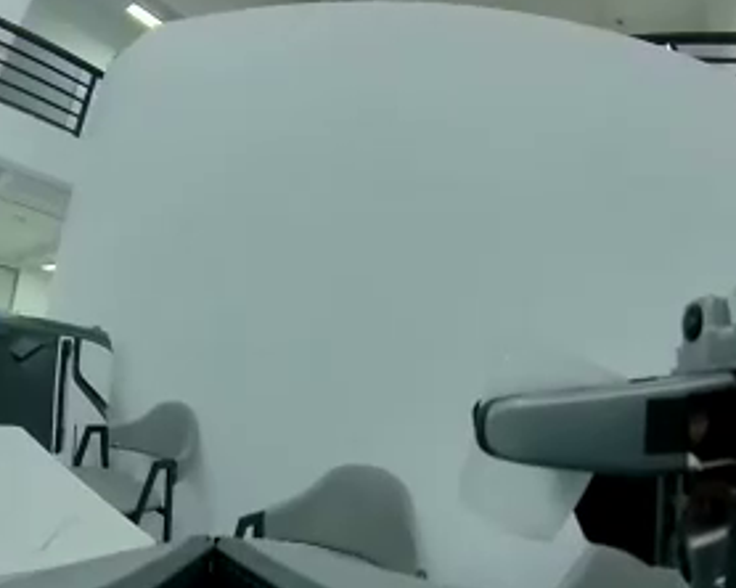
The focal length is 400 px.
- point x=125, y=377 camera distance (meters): 1.79
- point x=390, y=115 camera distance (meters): 1.52
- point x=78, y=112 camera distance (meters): 2.89
